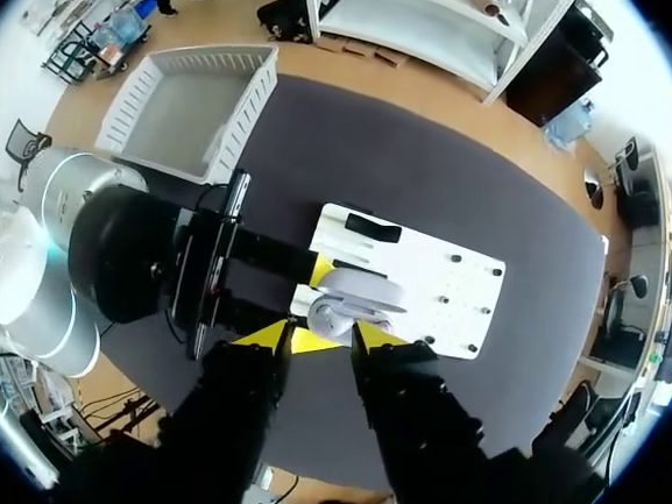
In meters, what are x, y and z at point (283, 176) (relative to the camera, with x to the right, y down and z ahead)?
(-0.075, -0.108, 0.336)

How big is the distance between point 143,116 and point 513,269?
76.7cm

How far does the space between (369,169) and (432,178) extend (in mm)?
96

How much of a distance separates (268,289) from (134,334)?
0.304m

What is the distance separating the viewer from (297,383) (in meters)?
0.324

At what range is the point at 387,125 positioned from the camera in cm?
33.9

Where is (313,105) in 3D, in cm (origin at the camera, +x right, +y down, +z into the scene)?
(-3.4, -23.3, 34.2)

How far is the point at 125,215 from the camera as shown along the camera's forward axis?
7.9cm

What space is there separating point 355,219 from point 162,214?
22.9 centimetres

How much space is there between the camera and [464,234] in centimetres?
33.1

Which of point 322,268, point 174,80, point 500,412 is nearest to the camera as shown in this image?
point 322,268

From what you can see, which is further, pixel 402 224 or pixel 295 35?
pixel 295 35

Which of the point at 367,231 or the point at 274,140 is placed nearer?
the point at 367,231

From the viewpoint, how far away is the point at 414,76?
43.86 inches

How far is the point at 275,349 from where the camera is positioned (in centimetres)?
8.4

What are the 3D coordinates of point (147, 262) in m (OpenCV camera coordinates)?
(-0.094, 0.007, 0.097)

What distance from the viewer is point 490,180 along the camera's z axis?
334mm

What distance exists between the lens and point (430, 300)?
12.66 inches

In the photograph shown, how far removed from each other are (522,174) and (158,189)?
0.644m

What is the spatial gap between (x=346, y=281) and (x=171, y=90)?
0.543 metres

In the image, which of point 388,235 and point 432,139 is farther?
point 432,139

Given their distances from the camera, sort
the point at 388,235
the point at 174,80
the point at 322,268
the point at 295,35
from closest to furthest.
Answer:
1. the point at 322,268
2. the point at 388,235
3. the point at 174,80
4. the point at 295,35

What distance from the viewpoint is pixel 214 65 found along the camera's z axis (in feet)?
1.046
